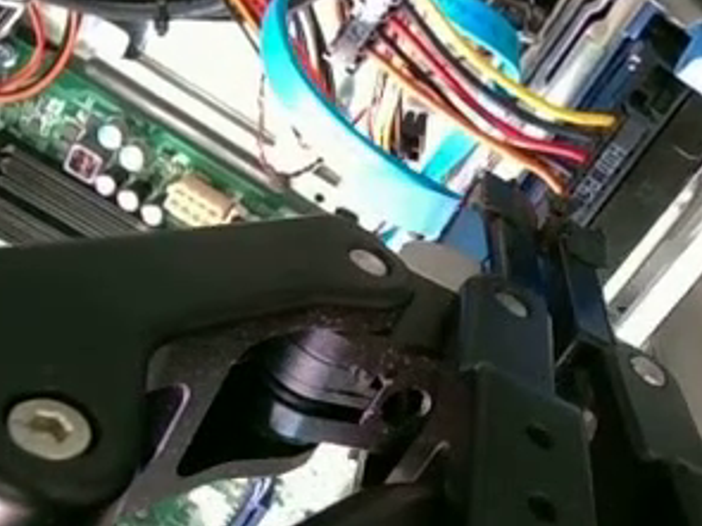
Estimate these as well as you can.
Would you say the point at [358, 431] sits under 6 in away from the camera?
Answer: yes
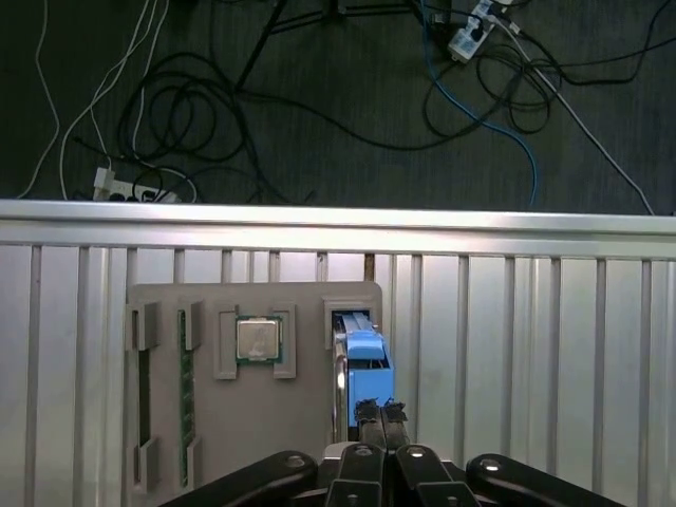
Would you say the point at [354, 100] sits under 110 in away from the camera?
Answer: yes
